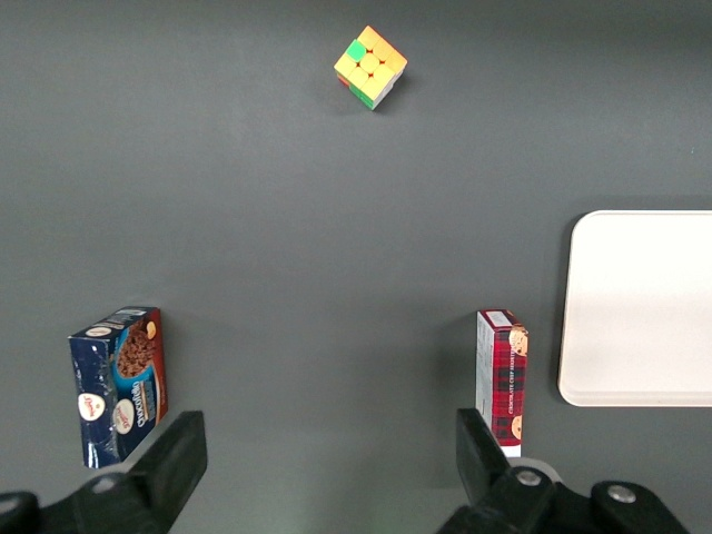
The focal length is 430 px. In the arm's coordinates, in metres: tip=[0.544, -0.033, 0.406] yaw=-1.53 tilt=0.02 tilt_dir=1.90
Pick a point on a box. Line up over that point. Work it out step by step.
Box: pixel (117, 353)
Where the gripper would land: (352, 260)
Offset right in the picture ≈ -0.267 m
Offset up in the picture ≈ -0.090 m
Picture right, in the arm's axes = (cos(yaw), sin(yaw)) = (cos(-1.53), sin(-1.53)) = (0.041, -0.999)
Picture up, in the arm's axes = (-sin(yaw), cos(yaw)) = (0.999, 0.041)
Move = offset right × picture right + offset up × picture up = -0.267 × (0.041, -0.999) + (-0.090) × (0.999, 0.041) = (-0.101, 0.263) m
Target = tip + move = (0.544, -0.033) + (-0.101, 0.263) = (0.443, 0.230) m
Distance to move = √((-0.101)² + 0.263²) = 0.282 m
Lined up already (within 0.02 m)? 0.282 ≥ 0.02, so no
